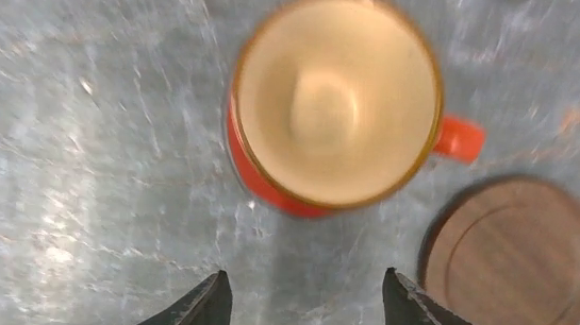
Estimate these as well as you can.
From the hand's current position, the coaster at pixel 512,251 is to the right.
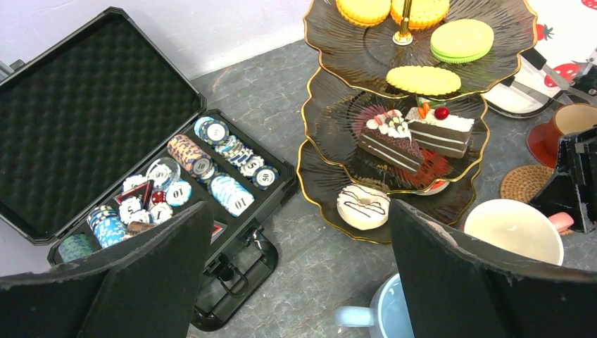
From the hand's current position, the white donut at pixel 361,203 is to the right.
